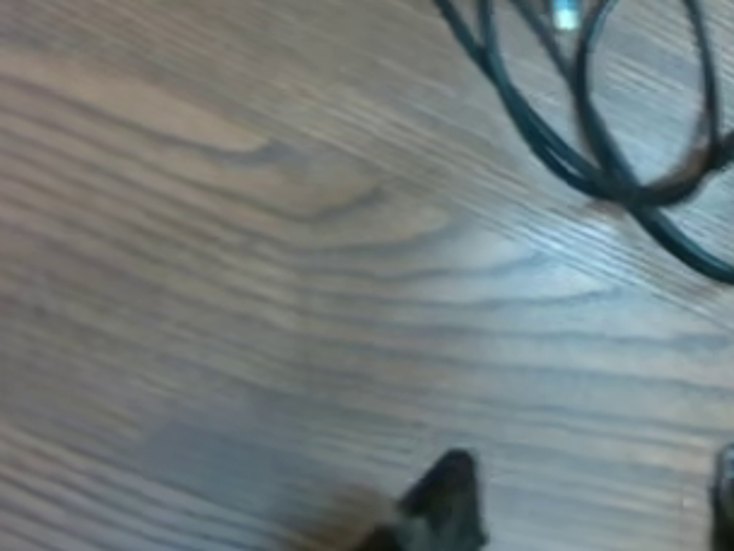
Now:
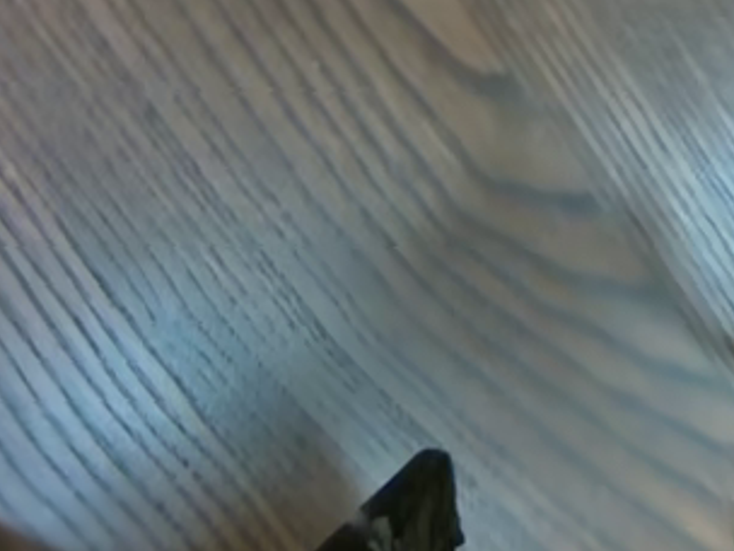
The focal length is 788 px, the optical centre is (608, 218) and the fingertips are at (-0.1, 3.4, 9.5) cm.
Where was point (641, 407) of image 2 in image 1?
[498, 303]
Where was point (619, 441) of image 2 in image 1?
[499, 335]
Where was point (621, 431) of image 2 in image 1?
[496, 328]
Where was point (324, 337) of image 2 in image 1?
[254, 388]
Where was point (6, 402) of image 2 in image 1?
out of view
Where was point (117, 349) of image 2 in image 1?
[110, 487]
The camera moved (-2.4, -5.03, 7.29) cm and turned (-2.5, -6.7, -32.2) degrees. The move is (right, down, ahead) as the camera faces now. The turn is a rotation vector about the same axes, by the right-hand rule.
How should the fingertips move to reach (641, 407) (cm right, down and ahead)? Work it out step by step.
Same point in image 1: (498, 303)
Lens distortion: small
Corrected for the turn = (498, 303) rotated by (2.5, 6.7, 32.2) degrees = (568, 224)
Parallax in y = 224 - 407 = -183 px
Pixels from centre = 224 - 218 = 6 px
Depth = (focal length * move down - pixels from centre * move ahead) / parallax = (788 * (-5.03) - 6 * 7.29) / (-183) = (-3963.64 - 43.74) / (-183) = -4007.38 / (-183) = 21.9 cm
Right of the camera = (x - centre x) * depth / focal length = (641 - 608) * 21.9 / 788 = 0.9 cm
Down from the camera = (y - centre y) * depth / focal length = (407 - 218) * 21.9 / 788 = 5.3 cm
Offset = (right, down, depth) - fingertips = (0.9, 5.3, 21.9) - (-0.1, 3.4, 9.5) = (1.0, 1.9, 12.4) cm
Between the fingers? no
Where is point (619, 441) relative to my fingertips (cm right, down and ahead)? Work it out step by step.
Same point in image 1: (499, 335)
Lens distortion: small
Corrected for the turn = (499, 335) rotated by (2.5, 6.7, 32.2) degrees = (552, 251)
Parallax in y = 251 - 441 = -190 px
Pixels from centre = 251 - 218 = 33 px
Depth = (focal length * move down - pixels from centre * move ahead) / parallax = (788 * (-5.03) - 33 * 7.29) / (-190) = (-3963.64 - 240.57) / (-190) = -4204.21 / (-190) = 22.1 cm
Right of the camera = (x - centre x) * depth / focal length = (619 - 608) * 22.1 / 788 = 0.3 cm
Down from the camera = (y - centre y) * depth / focal length = (441 - 218) * 22.1 / 788 = 6.3 cm
Offset = (right, down, depth) - fingertips = (0.3, 6.3, 22.1) - (-0.1, 3.4, 9.5) = (0.4, 2.9, 12.6) cm
Between the fingers? no
